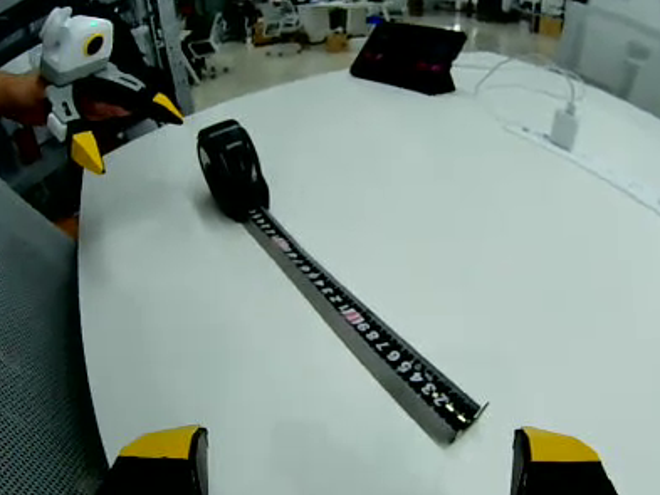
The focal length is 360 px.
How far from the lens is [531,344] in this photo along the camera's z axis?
200mm

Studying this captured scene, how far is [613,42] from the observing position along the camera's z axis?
669mm

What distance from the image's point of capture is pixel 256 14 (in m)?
4.412

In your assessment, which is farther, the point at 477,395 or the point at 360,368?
the point at 360,368

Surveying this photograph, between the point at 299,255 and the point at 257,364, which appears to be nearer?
the point at 257,364

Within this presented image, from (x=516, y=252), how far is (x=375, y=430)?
0.594 ft

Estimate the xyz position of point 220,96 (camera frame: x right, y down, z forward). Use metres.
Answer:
(-1.010, -1.366, 2.927)

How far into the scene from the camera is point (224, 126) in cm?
32.0

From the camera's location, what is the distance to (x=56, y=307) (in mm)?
277

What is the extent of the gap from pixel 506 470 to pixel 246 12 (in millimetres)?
5756

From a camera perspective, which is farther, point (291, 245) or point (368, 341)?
point (291, 245)

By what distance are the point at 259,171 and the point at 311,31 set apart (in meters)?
4.673

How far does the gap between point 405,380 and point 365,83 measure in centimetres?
61.6

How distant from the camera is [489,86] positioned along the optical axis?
0.577m

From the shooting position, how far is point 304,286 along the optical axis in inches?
10.19

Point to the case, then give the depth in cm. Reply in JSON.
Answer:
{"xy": [230, 166], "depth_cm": 30.9}

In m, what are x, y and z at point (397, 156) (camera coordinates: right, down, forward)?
(0.075, -0.103, 0.389)

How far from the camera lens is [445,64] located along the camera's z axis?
0.557m
